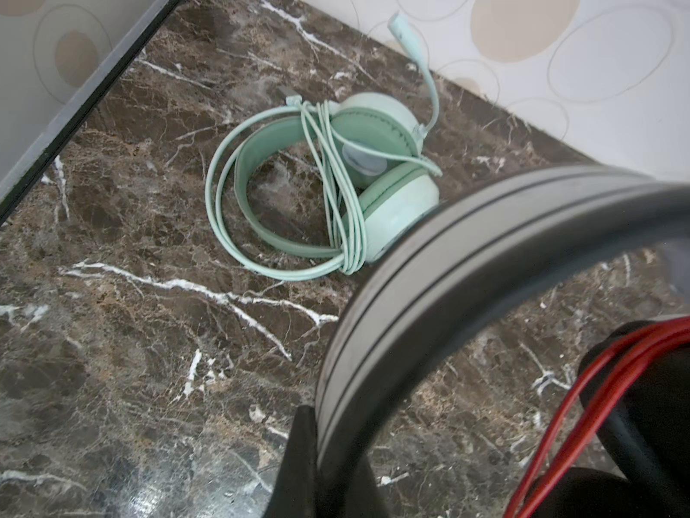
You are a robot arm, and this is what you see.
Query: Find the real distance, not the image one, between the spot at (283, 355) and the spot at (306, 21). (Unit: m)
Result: 0.414 metres.
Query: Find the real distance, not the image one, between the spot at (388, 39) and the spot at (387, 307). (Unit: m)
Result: 0.467 metres.
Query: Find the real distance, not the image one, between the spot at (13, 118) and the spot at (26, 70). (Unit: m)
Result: 0.050 metres.
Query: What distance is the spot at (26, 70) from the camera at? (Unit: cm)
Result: 27.8 centimetres.
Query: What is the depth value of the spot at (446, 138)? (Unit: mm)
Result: 404 millimetres.
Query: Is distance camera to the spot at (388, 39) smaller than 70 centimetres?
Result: Yes.
